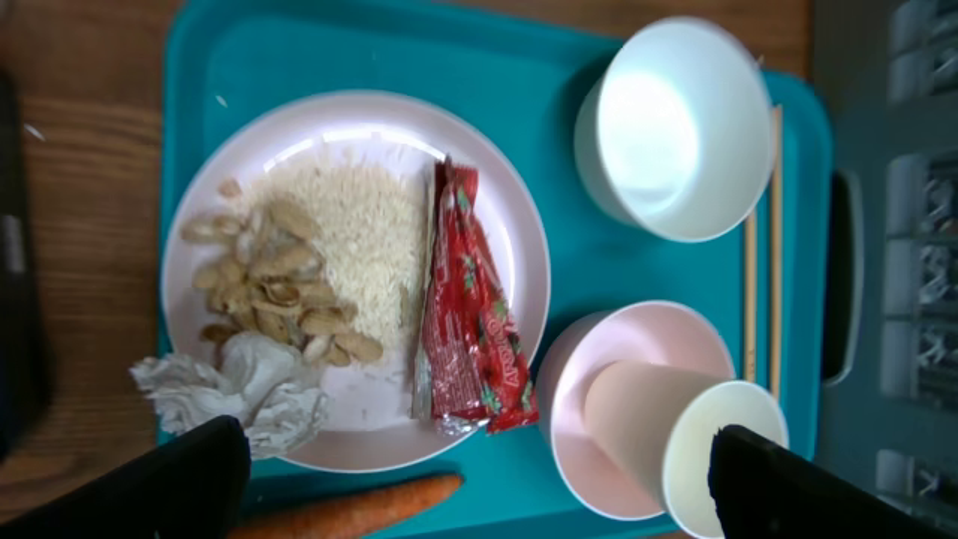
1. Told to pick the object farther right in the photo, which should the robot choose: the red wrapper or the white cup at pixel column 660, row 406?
the white cup
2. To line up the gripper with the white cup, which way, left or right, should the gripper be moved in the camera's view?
right
